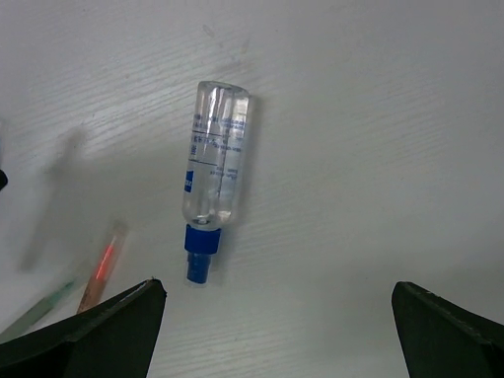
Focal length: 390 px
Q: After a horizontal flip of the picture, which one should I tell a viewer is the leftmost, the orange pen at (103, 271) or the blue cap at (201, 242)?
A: the blue cap
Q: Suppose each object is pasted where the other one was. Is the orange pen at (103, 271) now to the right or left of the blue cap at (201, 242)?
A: right
